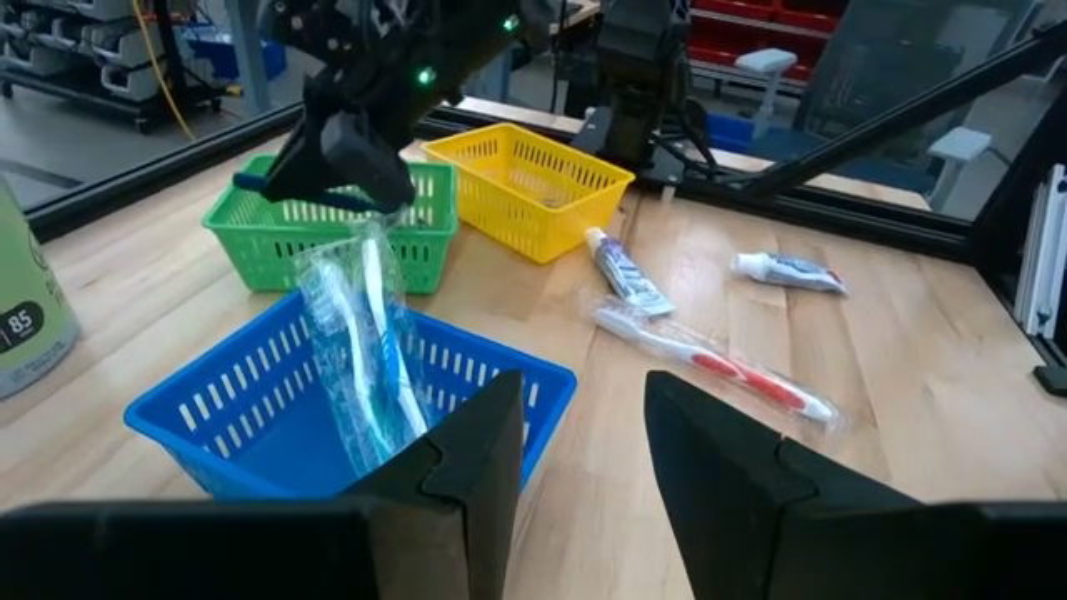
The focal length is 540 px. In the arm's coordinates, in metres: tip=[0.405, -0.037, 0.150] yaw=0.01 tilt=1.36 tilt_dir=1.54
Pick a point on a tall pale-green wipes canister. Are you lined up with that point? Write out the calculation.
Tall pale-green wipes canister: pixel (39, 324)
Where the gripper would land, going straight down: below the picture
Error right in the picture ≈ -0.251 m
Error up in the picture ≈ 0.145 m
Picture right, in the arm's axes = (cos(yaw), sin(yaw)) = (cos(0.01), sin(0.01)) = (1.000, 0.010)
Picture up, in the arm's axes = (-sin(yaw), cos(yaw)) = (-0.010, 1.000)
Move = error right × picture right + error up × picture up = -0.251 × (1.000, 0.010) + 0.145 × (-0.010, 1.000) = (-0.252, 0.142) m
Goal = tip + move = (0.405, -0.037) + (-0.252, 0.142) = (0.153, 0.105) m
Length of the move = √((-0.252)² + 0.142²) = 0.289 m
Lined up (within 0.02 m)? 0.289 ≥ 0.02, so no
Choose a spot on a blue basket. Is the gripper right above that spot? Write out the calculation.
Blue basket: pixel (239, 417)
Where the gripper would land, going straight down: below the picture
Error right in the picture ≈ -0.132 m
Error up in the picture ≈ 0.103 m
Picture right, in the arm's axes = (cos(yaw), sin(yaw)) = (cos(0.01), sin(0.01)) = (1.000, 0.010)
Picture up, in the arm's axes = (-sin(yaw), cos(yaw)) = (-0.010, 1.000)
Move = error right × picture right + error up × picture up = -0.132 × (1.000, 0.010) + 0.103 × (-0.010, 1.000) = (-0.133, 0.102) m
Goal = tip + move = (0.405, -0.037) + (-0.133, 0.102) = (0.272, 0.065) m
Length of the move = √((-0.133)² + 0.102²) = 0.168 m
Lined up (within 0.02 m)? 0.168 ≥ 0.02, so no
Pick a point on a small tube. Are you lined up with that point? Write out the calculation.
Small tube: pixel (627, 280)
Where the gripper would land, going straight down: below the picture
Error right in the picture ≈ 0.078 m
Error up in the picture ≈ 0.272 m
Picture right, in the arm's axes = (cos(yaw), sin(yaw)) = (cos(0.01), sin(0.01)) = (1.000, 0.010)
Picture up, in the arm's axes = (-sin(yaw), cos(yaw)) = (-0.010, 1.000)
Move = error right × picture right + error up × picture up = 0.078 × (1.000, 0.010) + 0.272 × (-0.010, 1.000) = (0.075, 0.273) m
Goal = tip + move = (0.405, -0.037) + (0.075, 0.273) = (0.480, 0.236) m
Length of the move = √(0.075² + 0.273²) = 0.283 m
Lined up (within 0.02 m)? 0.283 ≥ 0.02, so no
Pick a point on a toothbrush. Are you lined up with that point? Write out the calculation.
Toothbrush: pixel (779, 390)
Where the gripper would land, going straight down: below the picture
Error right in the picture ≈ 0.163 m
Error up in the picture ≈ 0.171 m
Picture right, in the arm's axes = (cos(yaw), sin(yaw)) = (cos(0.01), sin(0.01)) = (1.000, 0.010)
Picture up, in the arm's axes = (-sin(yaw), cos(yaw)) = (-0.010, 1.000)
Move = error right × picture right + error up × picture up = 0.163 × (1.000, 0.010) + 0.171 × (-0.010, 1.000) = (0.161, 0.173) m
Goal = tip + move = (0.405, -0.037) + (0.161, 0.173) = (0.566, 0.136) m
Length of the move = √(0.161² + 0.173²) = 0.236 m
Lined up (within 0.02 m)? 0.236 ≥ 0.02, so no
